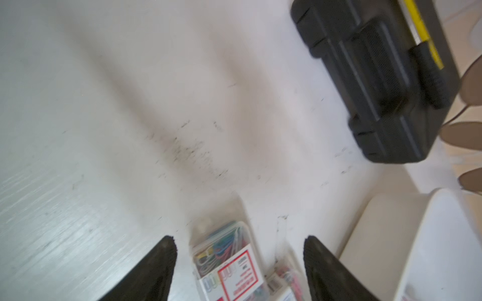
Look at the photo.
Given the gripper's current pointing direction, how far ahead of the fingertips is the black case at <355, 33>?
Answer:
5.8in along the approach axis.
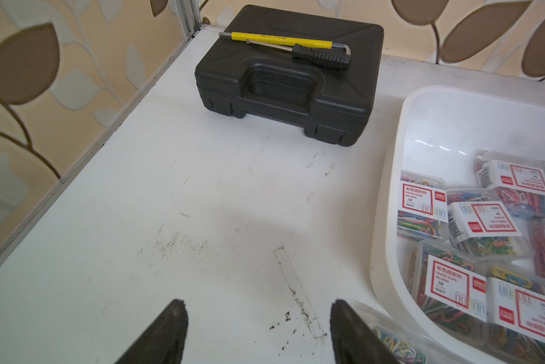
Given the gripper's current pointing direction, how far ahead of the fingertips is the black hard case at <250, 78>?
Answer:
10.2in along the approach axis.
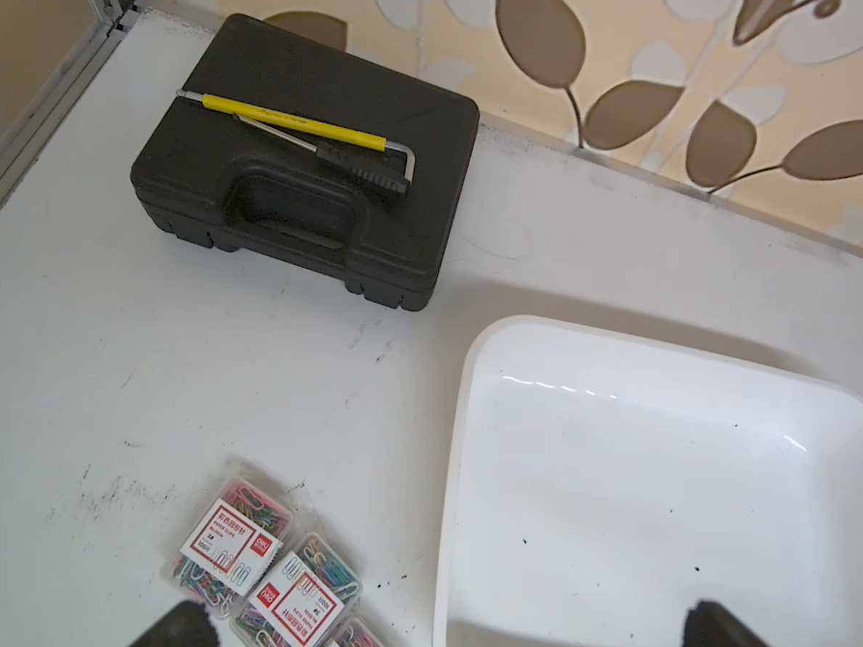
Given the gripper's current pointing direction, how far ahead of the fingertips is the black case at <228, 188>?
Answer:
12.0in along the approach axis.
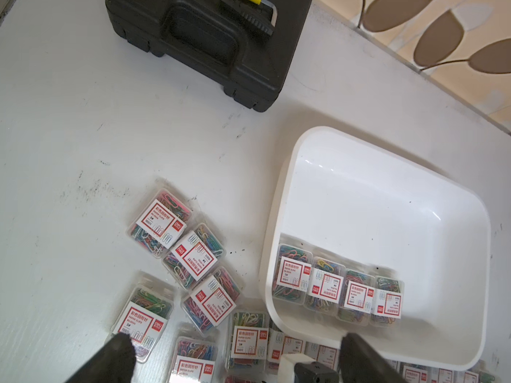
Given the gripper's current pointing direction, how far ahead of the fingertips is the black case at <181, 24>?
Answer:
12.4in along the approach axis.
